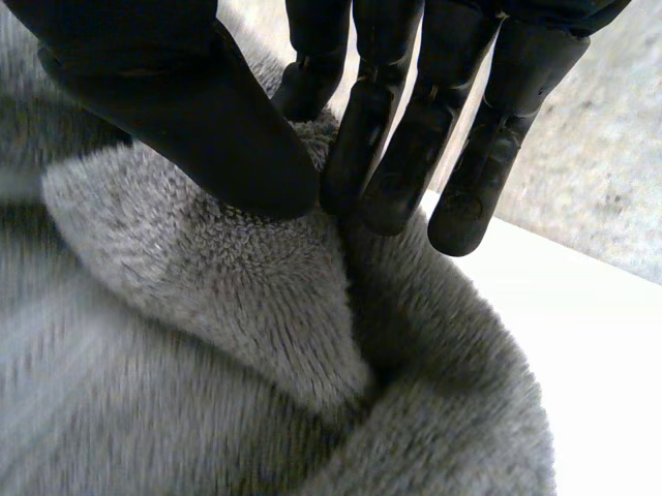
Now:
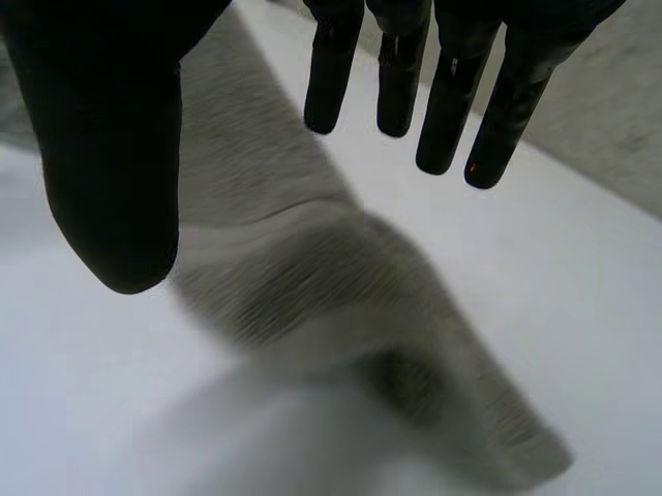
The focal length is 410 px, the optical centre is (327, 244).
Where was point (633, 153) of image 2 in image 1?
[616, 215]
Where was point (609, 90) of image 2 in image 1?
[574, 148]
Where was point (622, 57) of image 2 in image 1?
[580, 112]
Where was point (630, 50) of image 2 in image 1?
[587, 104]
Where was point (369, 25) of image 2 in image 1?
hidden
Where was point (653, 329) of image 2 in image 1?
out of view
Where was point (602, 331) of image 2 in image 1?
out of view
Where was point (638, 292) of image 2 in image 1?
out of view
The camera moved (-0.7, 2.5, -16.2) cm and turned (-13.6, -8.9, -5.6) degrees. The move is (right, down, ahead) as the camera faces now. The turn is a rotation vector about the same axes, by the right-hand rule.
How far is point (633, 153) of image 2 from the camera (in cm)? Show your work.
In image 1: (616, 215)
Lens distortion: small
With the camera's turn undone = (616, 215) rotated by (13.6, 8.9, 5.6) degrees = (747, 140)
Shift in x = 747 - 633 = 114 px
Pixels from centre = 747 - 327 = 420 px
Depth = (focal length * move right - pixels from centre * move ahead) / shift = (410 * (-0.7) - 420 * (-16.2)) / 114 = (-287 - (-6804)) / 114 = 6517 / 114 = 57.2 cm
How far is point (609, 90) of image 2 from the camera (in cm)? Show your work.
In image 1: (574, 148)
Lens distortion: small
With the camera's turn undone = (574, 148) rotated by (13.6, 8.9, 5.6) degrees = (715, 52)
Shift in x = 715 - 609 = 106 px
Pixels from centre = 715 - 327 = 388 px
Depth = (focal length * move right - pixels from centre * move ahead) / shift = (410 * (-0.7) - 388 * (-16.2)) / 106 = (-287 - (-6285.6)) / 106 = 5998.6 / 106 = 56.6 cm
